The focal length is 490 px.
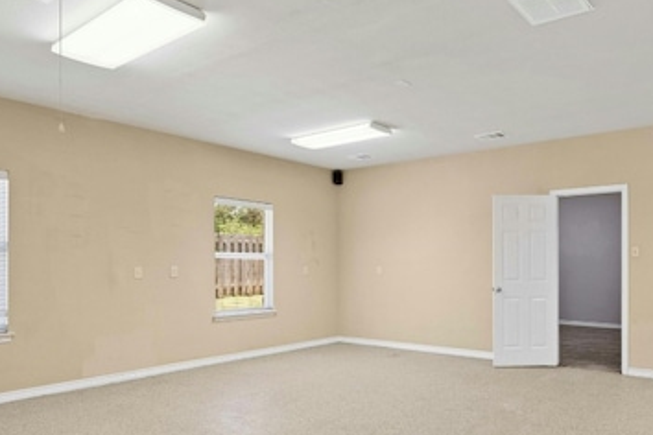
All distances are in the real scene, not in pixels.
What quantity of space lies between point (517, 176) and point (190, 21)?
4241mm

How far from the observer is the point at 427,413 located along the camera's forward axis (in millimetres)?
3803

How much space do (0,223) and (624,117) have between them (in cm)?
595

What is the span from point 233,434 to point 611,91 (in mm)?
4114

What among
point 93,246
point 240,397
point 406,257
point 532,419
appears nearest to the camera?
point 532,419

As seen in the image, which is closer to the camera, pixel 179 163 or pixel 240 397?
pixel 240 397

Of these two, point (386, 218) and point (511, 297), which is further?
point (386, 218)

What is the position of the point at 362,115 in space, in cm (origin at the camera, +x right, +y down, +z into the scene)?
(41, -99, 510)

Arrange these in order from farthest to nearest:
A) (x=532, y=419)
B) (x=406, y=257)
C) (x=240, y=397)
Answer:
(x=406, y=257)
(x=240, y=397)
(x=532, y=419)

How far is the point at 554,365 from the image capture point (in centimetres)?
529

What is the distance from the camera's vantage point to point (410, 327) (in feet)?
22.5

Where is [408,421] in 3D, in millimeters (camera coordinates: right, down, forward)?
(648, 1603, 3644)

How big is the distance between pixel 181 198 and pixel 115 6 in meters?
3.22

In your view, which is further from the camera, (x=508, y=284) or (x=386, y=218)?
(x=386, y=218)

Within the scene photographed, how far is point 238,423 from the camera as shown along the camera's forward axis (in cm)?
387

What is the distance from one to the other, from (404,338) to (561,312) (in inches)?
161

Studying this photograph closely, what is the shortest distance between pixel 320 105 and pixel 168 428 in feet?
9.98

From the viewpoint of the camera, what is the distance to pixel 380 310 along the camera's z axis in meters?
7.28

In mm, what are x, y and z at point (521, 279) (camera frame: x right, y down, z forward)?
(2381, 747, 5600)

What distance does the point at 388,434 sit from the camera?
338 centimetres

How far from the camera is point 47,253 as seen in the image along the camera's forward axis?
5295 millimetres

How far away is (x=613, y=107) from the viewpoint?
14.4 feet

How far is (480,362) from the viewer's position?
18.9ft
